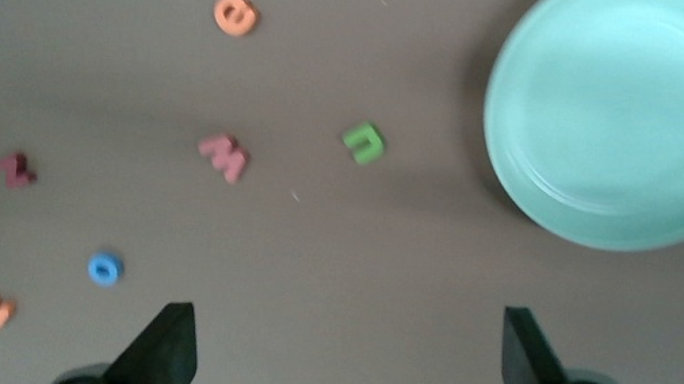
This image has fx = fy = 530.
gripper-frame offset to the green plate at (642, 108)? I need it in centimeters.
Answer: 18.8 cm to the right; 5.0 cm up; 20.0 cm forward
